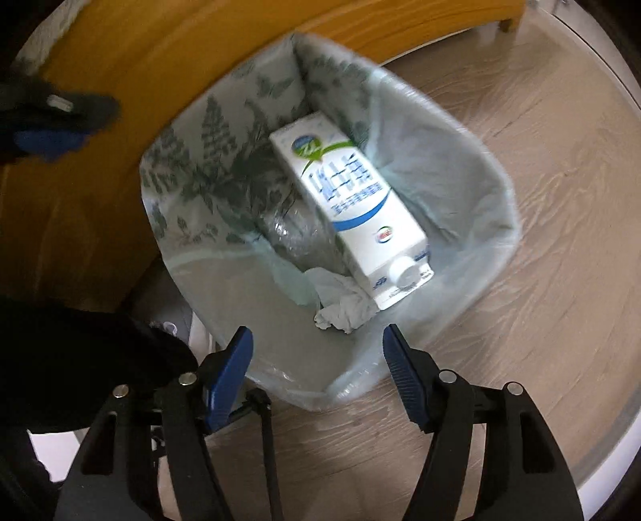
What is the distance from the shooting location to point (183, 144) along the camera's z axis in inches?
7.63

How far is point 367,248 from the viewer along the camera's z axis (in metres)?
0.196

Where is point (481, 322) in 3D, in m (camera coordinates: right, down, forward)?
(0.187, 0.065, 0.234)

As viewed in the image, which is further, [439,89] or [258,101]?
[439,89]

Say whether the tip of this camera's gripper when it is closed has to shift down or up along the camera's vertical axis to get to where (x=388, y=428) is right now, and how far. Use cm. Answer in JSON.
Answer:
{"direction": "down", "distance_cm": 16.7}

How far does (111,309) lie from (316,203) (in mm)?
455

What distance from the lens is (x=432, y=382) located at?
7.4 cm

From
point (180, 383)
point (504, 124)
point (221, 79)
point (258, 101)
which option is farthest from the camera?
point (504, 124)

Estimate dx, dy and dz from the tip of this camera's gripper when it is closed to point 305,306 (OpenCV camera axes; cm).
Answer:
(-1.5, 0.6, 12.1)

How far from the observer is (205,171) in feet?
0.791

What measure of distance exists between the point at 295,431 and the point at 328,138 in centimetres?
36.1

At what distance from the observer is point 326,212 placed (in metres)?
0.208

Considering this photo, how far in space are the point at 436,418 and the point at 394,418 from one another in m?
0.243

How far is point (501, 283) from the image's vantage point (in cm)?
23.1

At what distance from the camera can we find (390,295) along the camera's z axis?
0.211 metres

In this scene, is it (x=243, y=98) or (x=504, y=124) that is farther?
(x=504, y=124)

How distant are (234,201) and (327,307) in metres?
0.162

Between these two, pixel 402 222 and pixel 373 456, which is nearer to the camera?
pixel 402 222

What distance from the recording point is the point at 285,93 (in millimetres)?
204

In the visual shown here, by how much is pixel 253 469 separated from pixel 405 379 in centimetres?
38.7

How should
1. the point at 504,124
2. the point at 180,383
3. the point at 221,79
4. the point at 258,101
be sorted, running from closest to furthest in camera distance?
1. the point at 180,383
2. the point at 221,79
3. the point at 258,101
4. the point at 504,124

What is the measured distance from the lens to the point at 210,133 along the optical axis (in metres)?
0.203

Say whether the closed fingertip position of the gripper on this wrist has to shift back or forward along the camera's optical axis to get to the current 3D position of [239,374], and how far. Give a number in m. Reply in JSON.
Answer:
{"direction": "back", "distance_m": 0.034}

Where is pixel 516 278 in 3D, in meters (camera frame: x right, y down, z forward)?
(0.236, 0.016, 0.225)

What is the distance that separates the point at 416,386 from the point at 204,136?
26.0cm

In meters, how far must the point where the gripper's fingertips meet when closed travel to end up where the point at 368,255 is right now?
0.089

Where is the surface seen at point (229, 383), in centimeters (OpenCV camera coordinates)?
(-3.4, 4.5, 8.2)
